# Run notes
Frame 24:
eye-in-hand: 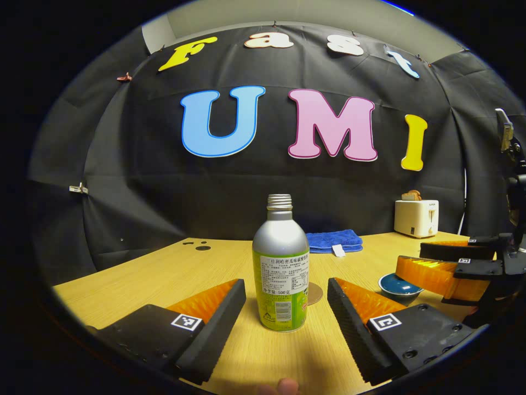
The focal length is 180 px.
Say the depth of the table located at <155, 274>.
32.1 cm
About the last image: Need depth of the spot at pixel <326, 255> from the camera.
45.6 cm
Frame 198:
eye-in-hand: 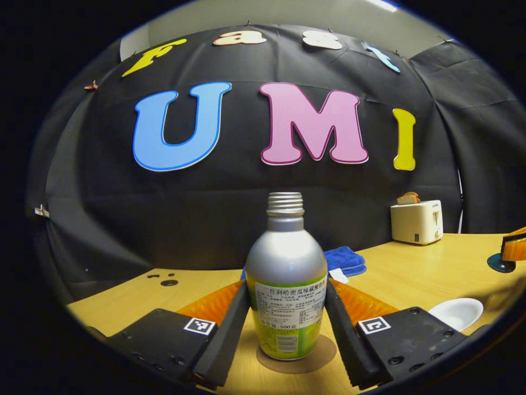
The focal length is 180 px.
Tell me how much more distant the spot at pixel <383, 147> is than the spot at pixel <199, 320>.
43.7 cm
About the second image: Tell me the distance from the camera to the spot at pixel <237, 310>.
8.8 cm
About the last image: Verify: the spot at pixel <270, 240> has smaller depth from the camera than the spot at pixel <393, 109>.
yes
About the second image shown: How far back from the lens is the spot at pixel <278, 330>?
9.3 cm
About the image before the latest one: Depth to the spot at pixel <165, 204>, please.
59.8 cm
